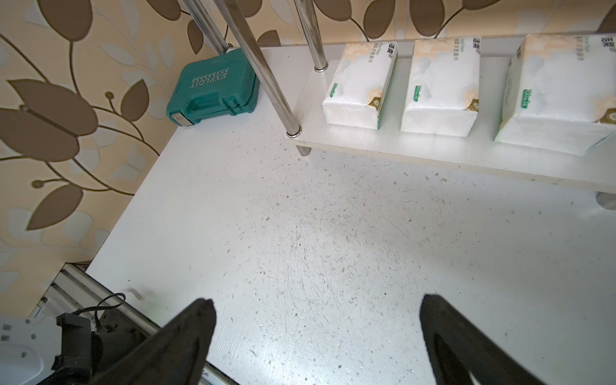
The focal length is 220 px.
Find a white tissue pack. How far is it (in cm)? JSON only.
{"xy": [559, 100], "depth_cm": 23.9}
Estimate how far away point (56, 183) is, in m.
0.487
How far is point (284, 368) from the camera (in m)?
0.314
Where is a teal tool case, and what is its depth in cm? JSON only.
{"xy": [217, 89], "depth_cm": 54.8}
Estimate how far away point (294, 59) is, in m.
0.612
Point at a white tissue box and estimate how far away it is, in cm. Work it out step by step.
Location: (441, 108)
Endpoints: (438, 133), (446, 38)
Span in the image = √((446 − 438)² + (133 − 38)²) = 95 px
True span ≈ 13.4 cm
Depth = focal length × true span ÷ span in the image = 220 × 13.4 ÷ 95 = 31.0 cm
